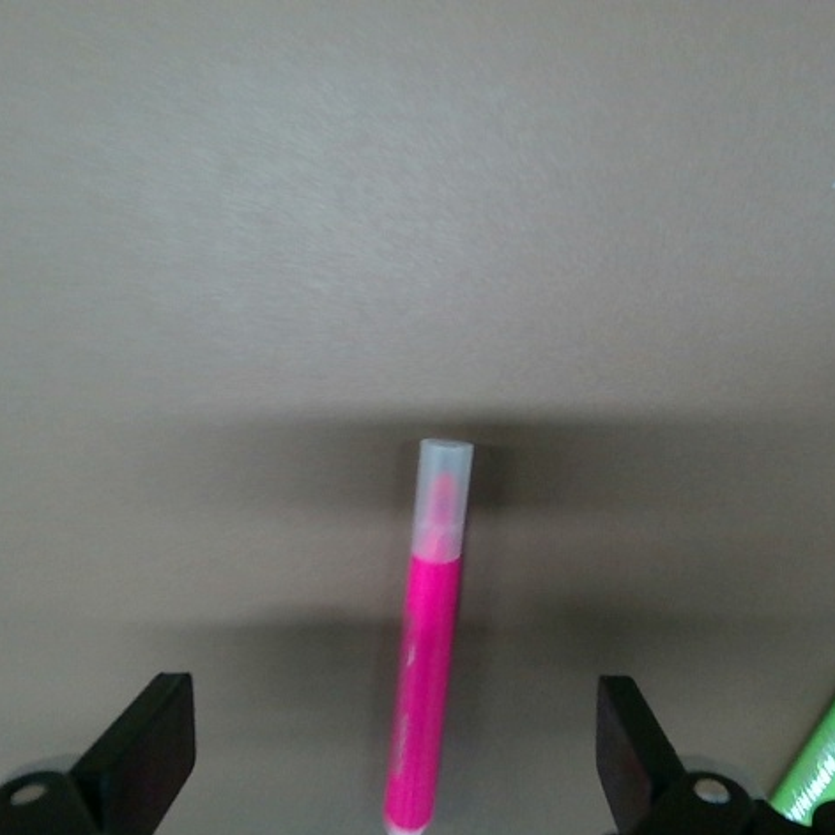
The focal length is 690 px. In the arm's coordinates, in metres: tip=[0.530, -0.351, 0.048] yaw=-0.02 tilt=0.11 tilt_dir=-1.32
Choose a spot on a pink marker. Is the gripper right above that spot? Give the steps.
Pink marker: pixel (432, 660)
Spot straight below the gripper: (402, 604)
Error right in the image ~ 0.008 m
Error up in the image ~ -0.018 m
Image right, in the arm's axes = (cos(yaw), sin(yaw)) = (cos(-0.02), sin(-0.02)) = (1.000, -0.020)
Image up, in the arm's axes = (-sin(yaw), cos(yaw)) = (0.020, 1.000)
Move = error right * image right + error up * image up = 0.008 * (1.000, -0.020) + (-0.018) * (0.020, 1.000) = (0.008, -0.018) m
Target = tip + move = (0.530, -0.351) + (0.008, -0.018) = (0.538, -0.369) m
Length of the move = sqrt(0.008**2 + (-0.018)**2) = 0.01970 m
Lined up (within 0.02 m)? 0.01970 < 0.02, so yes
